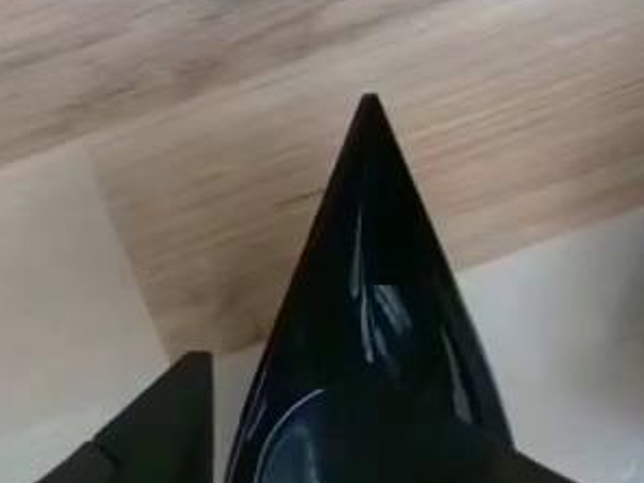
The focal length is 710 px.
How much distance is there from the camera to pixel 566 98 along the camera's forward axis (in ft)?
0.423

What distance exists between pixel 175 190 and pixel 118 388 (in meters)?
0.037

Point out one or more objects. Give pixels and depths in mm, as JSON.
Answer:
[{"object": "teardrop plate", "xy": [366, 357], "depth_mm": 108}]

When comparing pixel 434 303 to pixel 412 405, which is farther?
pixel 434 303

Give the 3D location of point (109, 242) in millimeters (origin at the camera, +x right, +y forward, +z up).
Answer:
(-36, 115, 0)

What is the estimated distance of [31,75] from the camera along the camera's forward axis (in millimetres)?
107

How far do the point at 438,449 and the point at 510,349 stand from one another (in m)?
0.067

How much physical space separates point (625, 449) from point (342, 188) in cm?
8.4

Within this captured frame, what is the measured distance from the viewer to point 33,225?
11.1cm

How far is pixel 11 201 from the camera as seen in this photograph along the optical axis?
0.360ft

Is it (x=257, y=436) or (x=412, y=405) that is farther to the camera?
(x=257, y=436)

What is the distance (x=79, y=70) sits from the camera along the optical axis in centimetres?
10.8

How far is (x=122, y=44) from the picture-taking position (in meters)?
0.109

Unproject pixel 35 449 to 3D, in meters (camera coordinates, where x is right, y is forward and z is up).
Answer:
(-0.051, 0.120, -0.037)

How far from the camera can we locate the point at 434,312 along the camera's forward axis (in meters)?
0.112

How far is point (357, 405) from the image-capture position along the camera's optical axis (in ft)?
0.294

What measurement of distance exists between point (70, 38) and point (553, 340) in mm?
101
